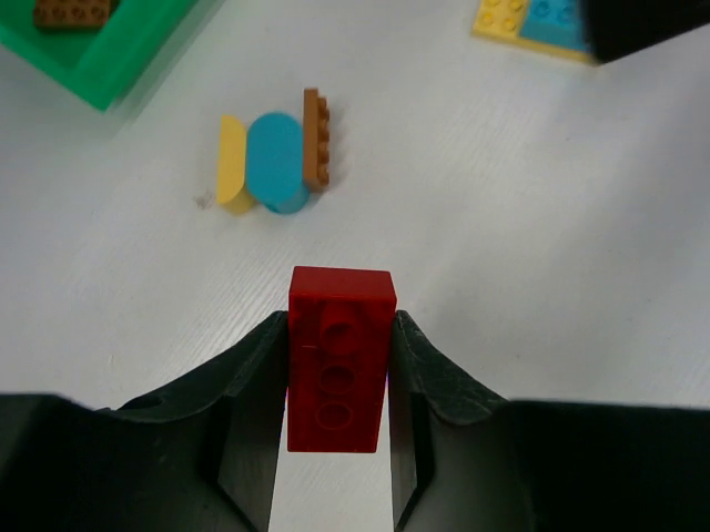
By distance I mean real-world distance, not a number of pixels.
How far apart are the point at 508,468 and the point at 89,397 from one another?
1.128ft

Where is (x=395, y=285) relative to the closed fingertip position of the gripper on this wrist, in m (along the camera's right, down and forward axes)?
(0.036, -0.008, 0.149)

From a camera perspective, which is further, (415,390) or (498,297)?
(498,297)

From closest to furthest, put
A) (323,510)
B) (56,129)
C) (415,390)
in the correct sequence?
1. (415,390)
2. (323,510)
3. (56,129)

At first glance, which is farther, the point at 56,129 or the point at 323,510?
the point at 56,129

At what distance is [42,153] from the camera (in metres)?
0.33

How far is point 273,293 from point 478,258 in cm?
14.4

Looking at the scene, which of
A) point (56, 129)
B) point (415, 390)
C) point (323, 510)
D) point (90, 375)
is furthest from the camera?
point (56, 129)

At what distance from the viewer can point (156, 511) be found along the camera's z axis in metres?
0.06

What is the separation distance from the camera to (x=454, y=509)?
0.06 meters

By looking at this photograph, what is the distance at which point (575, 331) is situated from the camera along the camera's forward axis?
0.937ft

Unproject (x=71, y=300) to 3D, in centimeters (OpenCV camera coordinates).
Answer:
(-20.6, 2.1, 31.7)

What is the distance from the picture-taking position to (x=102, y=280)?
1.040ft

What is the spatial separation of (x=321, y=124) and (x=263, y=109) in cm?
6.0

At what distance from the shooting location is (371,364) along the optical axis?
0.13m

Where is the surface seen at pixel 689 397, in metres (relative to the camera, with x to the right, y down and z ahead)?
(0.218, 0.080, 0.275)

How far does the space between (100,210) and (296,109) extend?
0.17 meters

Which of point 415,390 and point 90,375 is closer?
point 415,390

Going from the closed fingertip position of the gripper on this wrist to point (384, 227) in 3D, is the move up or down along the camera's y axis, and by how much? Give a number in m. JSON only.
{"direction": "up", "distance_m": 0.049}

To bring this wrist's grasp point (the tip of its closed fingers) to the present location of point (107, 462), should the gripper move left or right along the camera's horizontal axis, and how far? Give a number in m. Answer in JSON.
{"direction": "left", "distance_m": 0.020}

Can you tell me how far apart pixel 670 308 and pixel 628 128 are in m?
0.13

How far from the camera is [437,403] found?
7.3 centimetres

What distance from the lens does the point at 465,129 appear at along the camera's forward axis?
30.7 cm

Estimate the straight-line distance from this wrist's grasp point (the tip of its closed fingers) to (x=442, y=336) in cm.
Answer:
16.0

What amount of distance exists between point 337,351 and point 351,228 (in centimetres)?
18.6

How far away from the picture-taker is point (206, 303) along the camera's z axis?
0.31 metres

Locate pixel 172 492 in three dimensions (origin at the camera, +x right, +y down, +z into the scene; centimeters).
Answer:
(-2.5, 3.0, 5.9)
